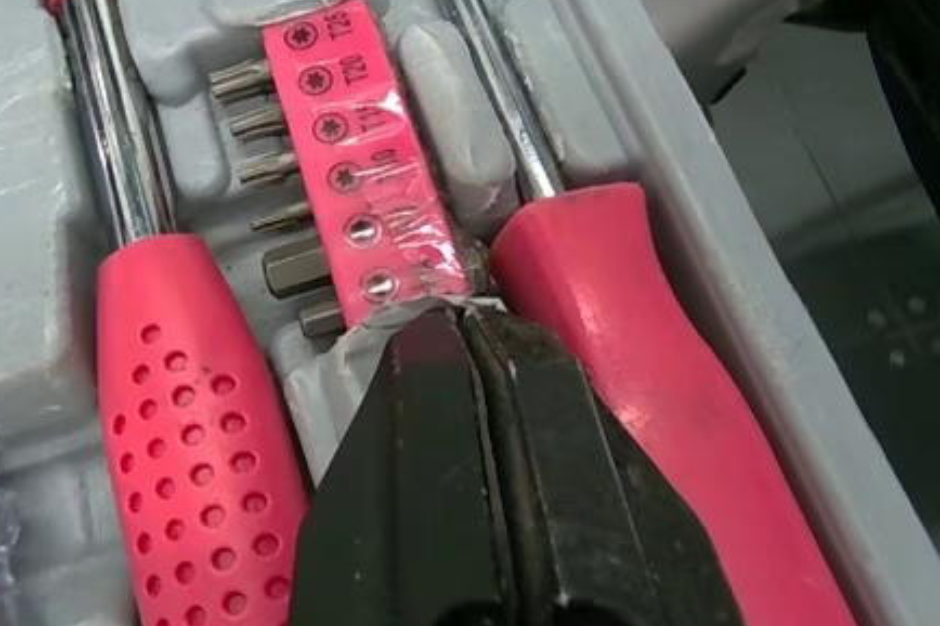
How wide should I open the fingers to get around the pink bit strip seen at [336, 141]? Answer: Approximately 0.6 inches.
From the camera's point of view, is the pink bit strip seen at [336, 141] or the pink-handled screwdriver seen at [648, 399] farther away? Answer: The pink bit strip.
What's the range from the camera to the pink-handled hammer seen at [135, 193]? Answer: Approximately 4.4 inches.
